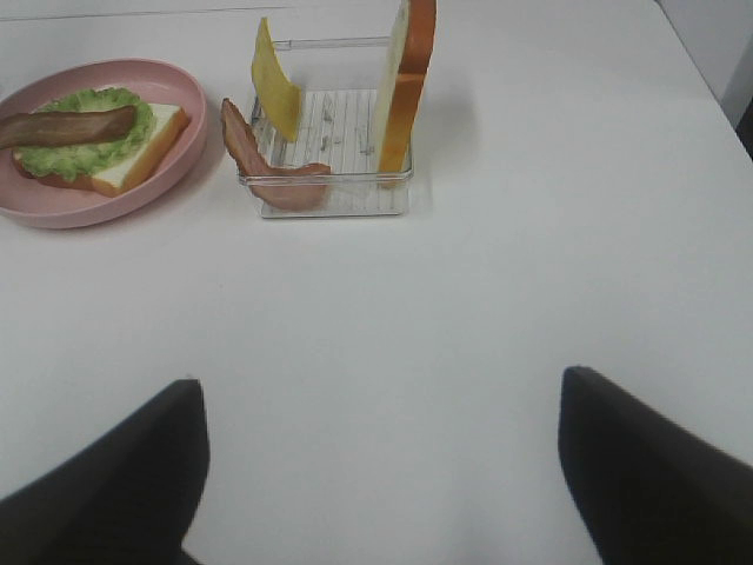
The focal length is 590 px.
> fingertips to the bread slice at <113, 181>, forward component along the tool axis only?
37 centimetres ahead.
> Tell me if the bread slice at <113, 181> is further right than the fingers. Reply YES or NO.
NO
